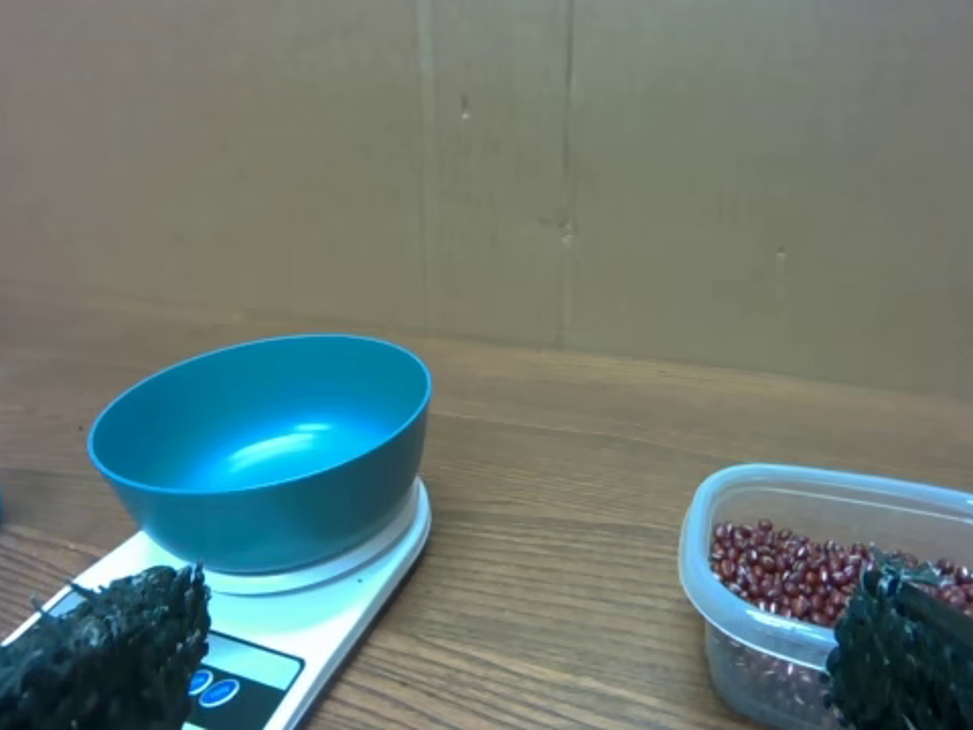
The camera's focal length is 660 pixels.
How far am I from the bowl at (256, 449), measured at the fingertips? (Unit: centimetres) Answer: 35.4
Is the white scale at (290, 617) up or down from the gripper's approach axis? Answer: down
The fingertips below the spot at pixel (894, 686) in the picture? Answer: no
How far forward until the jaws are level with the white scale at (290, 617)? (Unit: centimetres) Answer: 16.1
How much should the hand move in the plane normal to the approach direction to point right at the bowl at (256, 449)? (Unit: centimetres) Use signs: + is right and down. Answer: [-17.2, 14.6]
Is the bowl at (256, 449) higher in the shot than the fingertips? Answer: yes
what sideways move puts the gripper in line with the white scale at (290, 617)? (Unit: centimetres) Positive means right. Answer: -11.6
